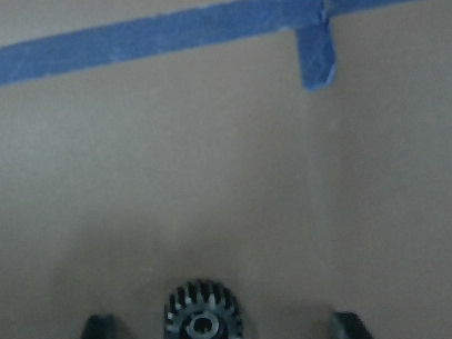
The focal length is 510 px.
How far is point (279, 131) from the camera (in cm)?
14.2
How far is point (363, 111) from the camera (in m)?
0.14
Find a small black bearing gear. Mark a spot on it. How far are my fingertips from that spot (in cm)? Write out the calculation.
Where the fingertips would meet: pixel (220, 338), depth ≈ 16.0 cm
Small black bearing gear: pixel (203, 322), depth ≈ 14.6 cm
Forward = object depth - fingertip depth = 14.6 - 16.0 = -1.4 cm
Right of the fingertips ≈ -0.6 cm
Down from the fingertips ≈ -0.9 cm
Straight-line distance = √(forward² + right² + down²) = √((-1.4)² + (-0.6)² + (-0.9)²) = 1.8 cm
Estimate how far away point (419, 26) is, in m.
0.14
